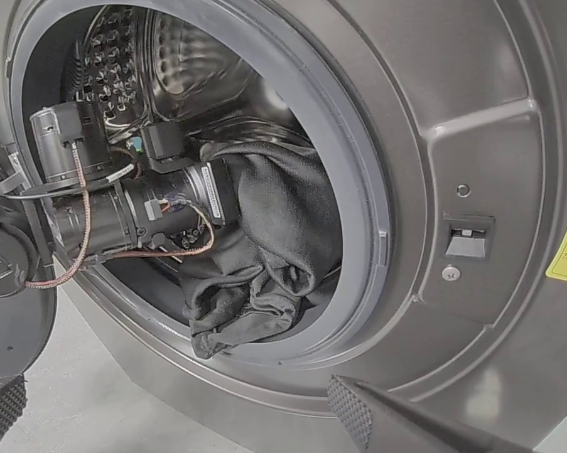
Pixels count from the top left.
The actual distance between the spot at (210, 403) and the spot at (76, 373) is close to 454 millimetres.
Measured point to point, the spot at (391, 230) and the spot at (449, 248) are 27 millimetres apart.
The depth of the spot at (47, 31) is 142 millimetres.
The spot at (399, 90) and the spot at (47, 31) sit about 194 millimetres from each other.
